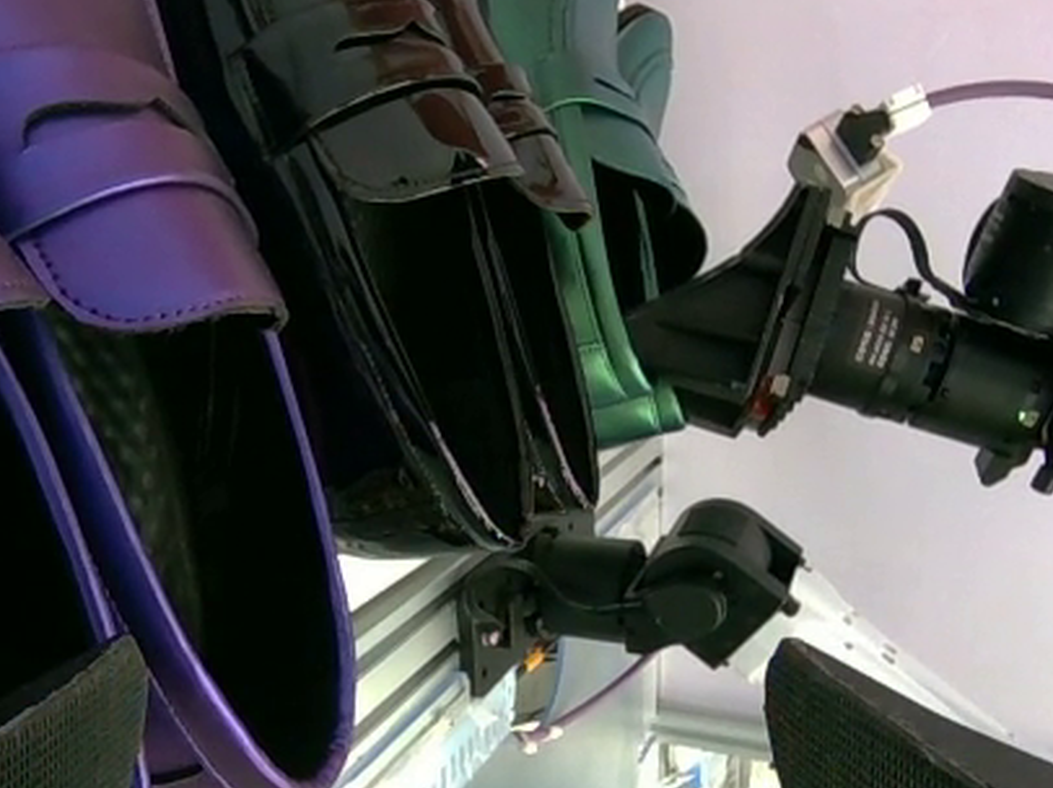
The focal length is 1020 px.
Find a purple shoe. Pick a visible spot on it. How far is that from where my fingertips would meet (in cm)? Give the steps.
Where the fingertips would meet: at (451, 649), depth: about 14.9 cm
Purple shoe: at (14, 6), depth: about 18.8 cm
Ahead = object depth - fingertip depth = 18.8 - 14.9 = 3.9 cm
Right of the fingertips: about -8.3 cm
Down from the fingertips: about -11.5 cm
Total distance = sqrt(ahead^2 + right^2 + down^2) = sqrt(3.9^2 + (-8.3)^2 + (-11.5)^2) = 14.7 cm
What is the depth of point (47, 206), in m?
0.178
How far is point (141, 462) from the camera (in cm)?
26.6
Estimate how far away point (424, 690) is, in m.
0.515
